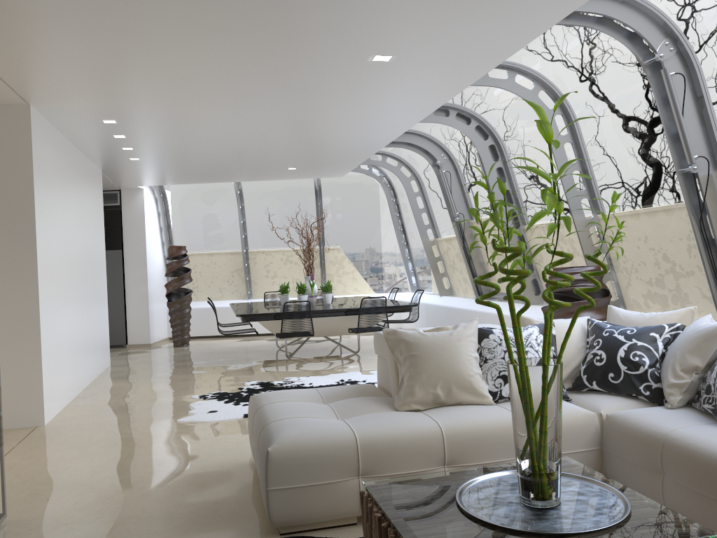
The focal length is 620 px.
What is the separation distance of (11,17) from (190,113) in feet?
8.04

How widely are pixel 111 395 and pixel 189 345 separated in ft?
14.4

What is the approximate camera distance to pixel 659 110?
4.76m

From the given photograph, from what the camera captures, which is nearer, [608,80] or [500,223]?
[500,223]

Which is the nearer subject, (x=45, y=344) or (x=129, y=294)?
(x=45, y=344)

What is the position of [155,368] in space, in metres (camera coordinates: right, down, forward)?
(-2.86, 1.40, 8.77)

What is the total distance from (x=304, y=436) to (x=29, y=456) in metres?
2.74

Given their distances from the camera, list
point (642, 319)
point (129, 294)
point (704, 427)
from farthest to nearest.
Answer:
point (129, 294), point (642, 319), point (704, 427)

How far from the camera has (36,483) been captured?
4043 millimetres

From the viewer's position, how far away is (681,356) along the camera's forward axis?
11.1 ft

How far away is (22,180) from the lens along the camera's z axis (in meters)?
5.59

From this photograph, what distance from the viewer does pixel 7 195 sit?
5.56 meters

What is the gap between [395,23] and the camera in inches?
160

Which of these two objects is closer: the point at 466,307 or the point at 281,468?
the point at 281,468

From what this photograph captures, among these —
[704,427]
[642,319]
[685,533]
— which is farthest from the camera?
[642,319]

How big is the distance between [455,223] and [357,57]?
4.90 metres

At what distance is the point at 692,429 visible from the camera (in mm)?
2963

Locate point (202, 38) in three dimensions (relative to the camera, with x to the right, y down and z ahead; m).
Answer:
(-1.05, -1.56, 4.20)

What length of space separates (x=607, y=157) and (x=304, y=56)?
315 cm

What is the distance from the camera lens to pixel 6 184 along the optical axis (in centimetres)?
556

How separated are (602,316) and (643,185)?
51.3 inches

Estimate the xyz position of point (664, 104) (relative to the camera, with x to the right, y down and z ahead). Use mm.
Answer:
(2341, -1258, 4757)

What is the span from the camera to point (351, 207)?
1237cm
